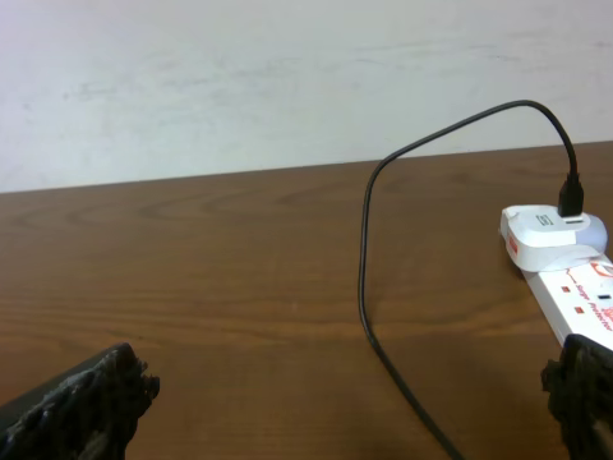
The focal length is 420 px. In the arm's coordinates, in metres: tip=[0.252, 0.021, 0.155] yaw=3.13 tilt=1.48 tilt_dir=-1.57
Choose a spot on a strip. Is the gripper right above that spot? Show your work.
Strip: at (599, 300)
Spot straight below the gripper: below the picture
Offset right in the picture ≈ 0.169 m
Offset up in the picture ≈ 0.169 m
Picture right, in the arm's axes = (cos(yaw), sin(yaw)) = (cos(3.13), sin(3.13)) = (-1.000, 0.012)
Picture up, in the arm's axes = (-sin(yaw), cos(yaw)) = (-0.012, -1.000)
Move = offset right × picture right + offset up × picture up = 0.169 × (-1.000, 0.012) + 0.169 × (-0.012, -1.000) = (-0.171, -0.167) m
Target = tip + move = (0.252, 0.021) + (-0.171, -0.167) = (0.081, -0.146) m
Distance to move = √((-0.171)² + (-0.167)²) = 0.239 m
Lined up (within 0.02 m)? 0.239 ≥ 0.02, so no
